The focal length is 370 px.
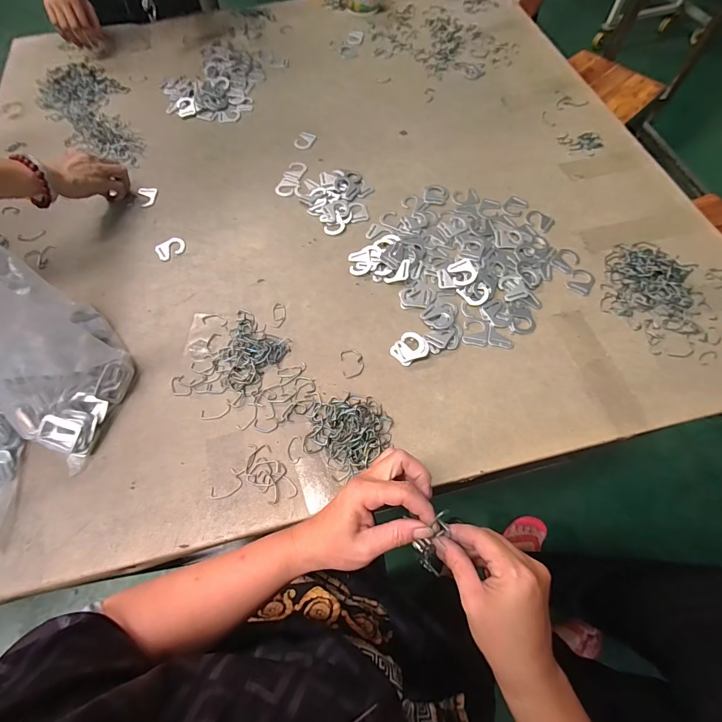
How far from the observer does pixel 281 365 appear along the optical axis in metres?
0.505

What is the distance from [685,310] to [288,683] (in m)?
0.654

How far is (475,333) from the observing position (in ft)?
1.712

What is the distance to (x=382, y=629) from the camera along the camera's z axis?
0.422 metres

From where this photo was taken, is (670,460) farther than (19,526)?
Yes

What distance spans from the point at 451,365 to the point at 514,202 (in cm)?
33.8

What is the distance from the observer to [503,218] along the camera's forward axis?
2.011 ft

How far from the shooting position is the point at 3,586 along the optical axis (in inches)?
15.84

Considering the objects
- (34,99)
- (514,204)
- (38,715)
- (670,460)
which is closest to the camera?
(38,715)

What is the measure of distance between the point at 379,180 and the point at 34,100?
812 millimetres

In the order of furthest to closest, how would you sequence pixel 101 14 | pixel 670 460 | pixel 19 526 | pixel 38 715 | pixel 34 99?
pixel 670 460
pixel 101 14
pixel 34 99
pixel 19 526
pixel 38 715

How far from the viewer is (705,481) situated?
3.843ft

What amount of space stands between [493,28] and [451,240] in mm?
692

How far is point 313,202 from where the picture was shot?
0.632 meters

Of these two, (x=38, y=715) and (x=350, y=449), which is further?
(x=350, y=449)

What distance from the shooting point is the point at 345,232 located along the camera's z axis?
2.005 ft

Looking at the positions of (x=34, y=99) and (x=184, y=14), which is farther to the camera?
(x=184, y=14)

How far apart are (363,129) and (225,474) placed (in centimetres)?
68.8

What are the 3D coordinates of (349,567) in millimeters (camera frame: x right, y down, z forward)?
(-9, 171, 303)

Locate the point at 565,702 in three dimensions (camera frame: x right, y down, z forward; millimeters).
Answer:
(141, 236, 253)

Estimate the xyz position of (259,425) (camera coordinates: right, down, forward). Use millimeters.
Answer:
(-131, 83, 470)

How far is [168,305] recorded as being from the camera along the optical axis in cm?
55.4

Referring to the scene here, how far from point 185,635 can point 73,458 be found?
0.280m
